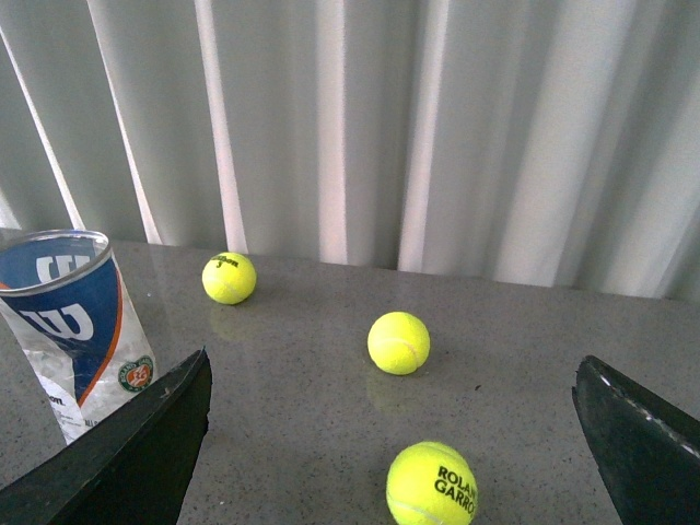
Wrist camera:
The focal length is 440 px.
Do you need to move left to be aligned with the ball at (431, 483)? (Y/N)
N

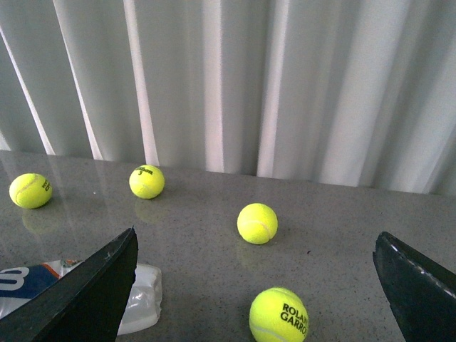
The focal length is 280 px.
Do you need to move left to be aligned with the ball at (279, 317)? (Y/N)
N

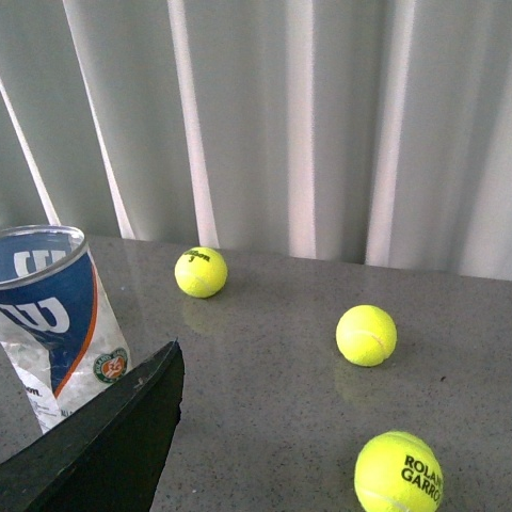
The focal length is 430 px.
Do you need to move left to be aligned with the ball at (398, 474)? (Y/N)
N

